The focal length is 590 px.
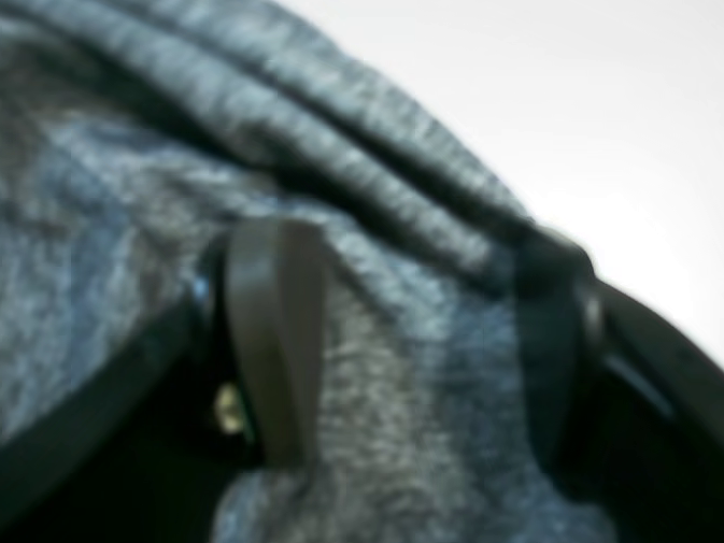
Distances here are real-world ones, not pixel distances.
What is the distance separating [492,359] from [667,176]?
63mm

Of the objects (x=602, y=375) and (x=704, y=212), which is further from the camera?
(x=704, y=212)

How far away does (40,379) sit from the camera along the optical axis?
0.376 feet

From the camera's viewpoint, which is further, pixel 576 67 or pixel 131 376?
pixel 576 67

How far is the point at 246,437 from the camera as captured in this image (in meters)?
0.09

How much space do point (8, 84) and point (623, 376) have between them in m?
0.12

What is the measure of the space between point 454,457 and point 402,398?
14 mm

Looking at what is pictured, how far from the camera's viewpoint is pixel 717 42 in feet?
0.46

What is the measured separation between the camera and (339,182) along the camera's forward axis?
0.11m

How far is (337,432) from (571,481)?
1.63 inches

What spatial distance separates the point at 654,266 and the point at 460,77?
60 millimetres

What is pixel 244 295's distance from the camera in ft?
0.28

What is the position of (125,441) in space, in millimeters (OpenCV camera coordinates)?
(-27, 20, 70)

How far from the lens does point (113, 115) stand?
124 mm

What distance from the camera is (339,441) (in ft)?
0.34

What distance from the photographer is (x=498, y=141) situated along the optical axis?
5.16 inches

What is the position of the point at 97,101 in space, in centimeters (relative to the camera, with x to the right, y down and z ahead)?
(-5.2, -3.3, 12.5)

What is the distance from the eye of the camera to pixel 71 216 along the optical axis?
4.74 inches

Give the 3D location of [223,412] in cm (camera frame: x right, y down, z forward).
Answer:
(-2.1, 2.1, 9.0)

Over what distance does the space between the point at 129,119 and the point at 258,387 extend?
68mm
